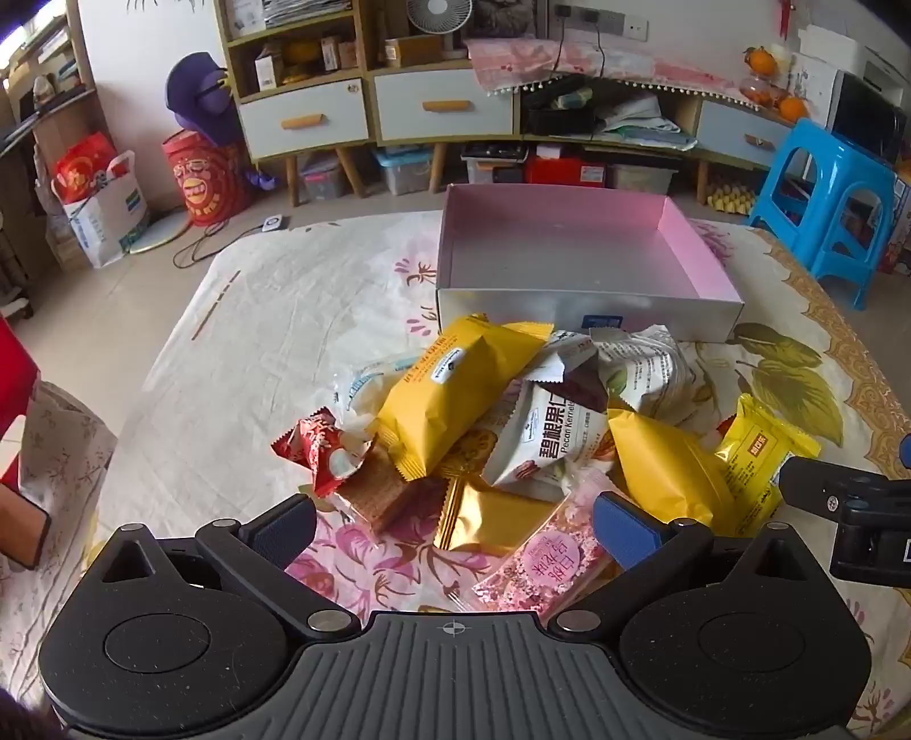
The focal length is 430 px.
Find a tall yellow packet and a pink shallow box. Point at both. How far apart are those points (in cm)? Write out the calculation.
Tall yellow packet: at (472, 361), depth ≈ 23.9 cm
Pink shallow box: at (574, 258), depth ≈ 39.1 cm
Gap in the image plane ≈ 15.6 cm
Depth gap = 39.1 − 23.9 = 15.2 cm
Straight-line distance = √(gap in the image plane² + depth gap²) = √(15.6² + 15.2²) = 21.8 cm
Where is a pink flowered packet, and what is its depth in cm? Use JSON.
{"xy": [561, 558], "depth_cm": 18.7}
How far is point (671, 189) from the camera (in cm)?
117.7
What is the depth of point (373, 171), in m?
1.18
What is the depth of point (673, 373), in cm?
23.5
